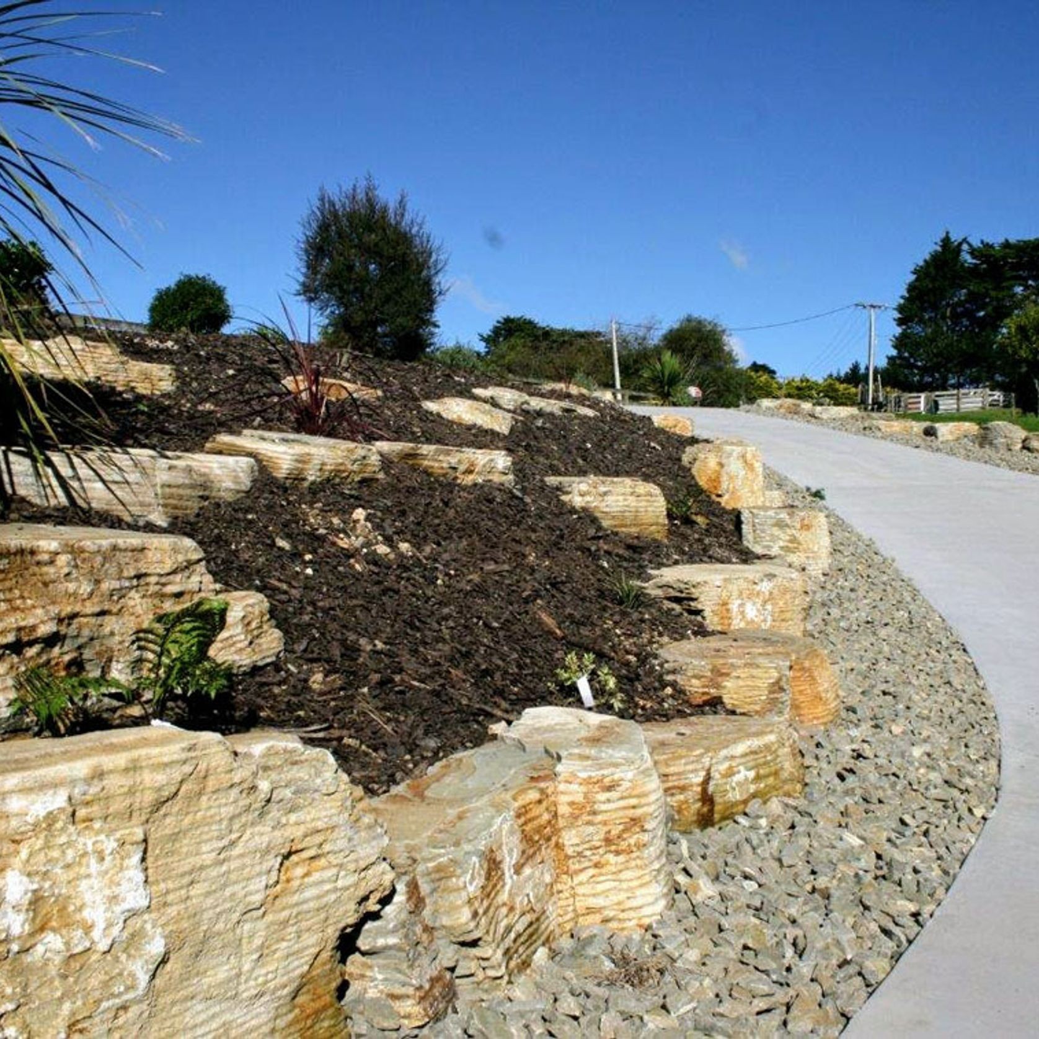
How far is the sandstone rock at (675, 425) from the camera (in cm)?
973.4
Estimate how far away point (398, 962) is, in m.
2.209
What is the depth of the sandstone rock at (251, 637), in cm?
319.5
